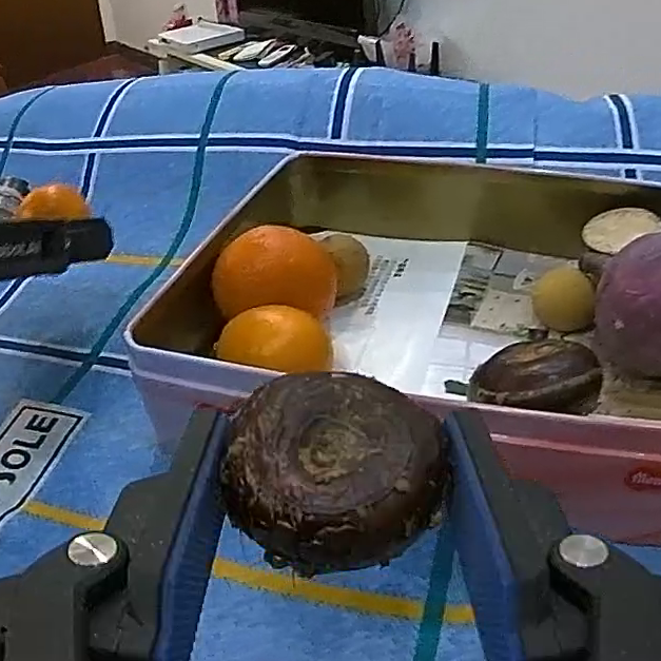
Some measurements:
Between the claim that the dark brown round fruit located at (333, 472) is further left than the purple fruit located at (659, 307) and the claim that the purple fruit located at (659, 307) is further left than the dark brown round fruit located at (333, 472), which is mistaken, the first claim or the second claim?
the second claim

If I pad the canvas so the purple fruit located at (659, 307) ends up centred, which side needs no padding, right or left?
left

